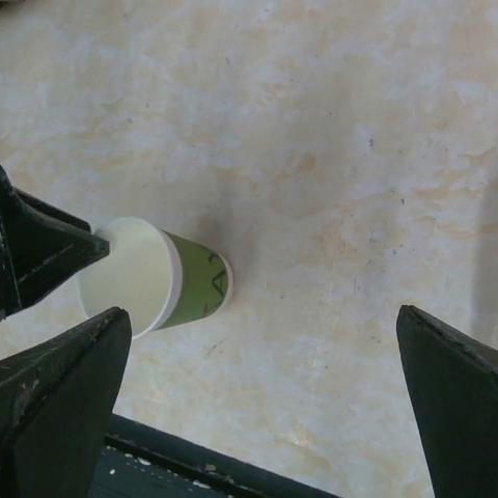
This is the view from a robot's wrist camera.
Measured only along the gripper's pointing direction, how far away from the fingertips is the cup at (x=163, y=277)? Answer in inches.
approx. 4.3in

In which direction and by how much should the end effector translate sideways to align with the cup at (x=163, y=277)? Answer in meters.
0.074m to the left

